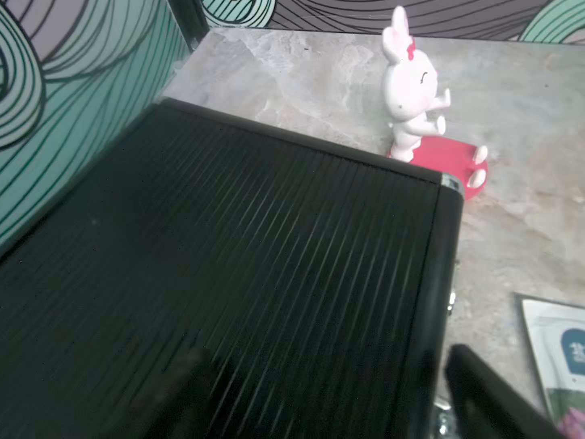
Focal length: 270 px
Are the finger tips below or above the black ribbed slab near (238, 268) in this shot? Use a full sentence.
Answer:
The finger tips appear below the black ribbed slab near (238, 268) in the shot.
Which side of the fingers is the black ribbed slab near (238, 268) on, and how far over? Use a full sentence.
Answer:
Seen from the wrist camera, the black ribbed slab near (238, 268) is offset from the fingertips by 4.1 cm to the left.
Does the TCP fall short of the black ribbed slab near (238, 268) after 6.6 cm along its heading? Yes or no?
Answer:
no
